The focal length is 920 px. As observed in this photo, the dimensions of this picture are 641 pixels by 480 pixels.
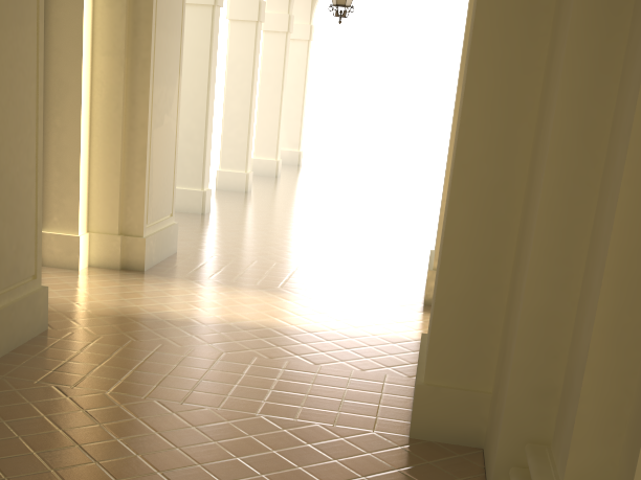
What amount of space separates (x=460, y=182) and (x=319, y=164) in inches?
889

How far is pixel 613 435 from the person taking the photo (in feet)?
15.8

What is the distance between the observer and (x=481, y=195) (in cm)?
645

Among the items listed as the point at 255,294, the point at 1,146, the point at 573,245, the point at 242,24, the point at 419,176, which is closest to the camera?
the point at 573,245

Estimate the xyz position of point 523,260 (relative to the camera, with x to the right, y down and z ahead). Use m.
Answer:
(1.25, 0.14, 5.84)

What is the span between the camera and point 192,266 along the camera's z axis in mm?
12111

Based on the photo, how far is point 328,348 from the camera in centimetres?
885

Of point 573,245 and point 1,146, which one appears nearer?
point 573,245

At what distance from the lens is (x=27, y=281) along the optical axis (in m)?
8.20

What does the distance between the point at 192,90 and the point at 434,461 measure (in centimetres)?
1133

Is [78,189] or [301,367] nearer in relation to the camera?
[301,367]

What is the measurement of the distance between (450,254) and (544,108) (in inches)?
46.2

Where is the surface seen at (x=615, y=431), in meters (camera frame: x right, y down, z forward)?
(1.52, 0.99, 4.80)

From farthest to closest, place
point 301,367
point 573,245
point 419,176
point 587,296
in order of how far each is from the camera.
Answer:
point 419,176 → point 301,367 → point 573,245 → point 587,296

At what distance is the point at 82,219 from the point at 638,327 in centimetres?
800

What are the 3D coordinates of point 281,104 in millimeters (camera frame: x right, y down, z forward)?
(-1029, -3427, 24001)

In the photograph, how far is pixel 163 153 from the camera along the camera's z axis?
475 inches

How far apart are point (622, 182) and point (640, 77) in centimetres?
48

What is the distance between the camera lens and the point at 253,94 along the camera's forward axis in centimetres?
2026

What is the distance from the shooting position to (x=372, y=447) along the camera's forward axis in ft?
21.2

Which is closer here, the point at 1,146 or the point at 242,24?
the point at 1,146

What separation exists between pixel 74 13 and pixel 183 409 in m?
5.84

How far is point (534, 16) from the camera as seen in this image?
6.24 m
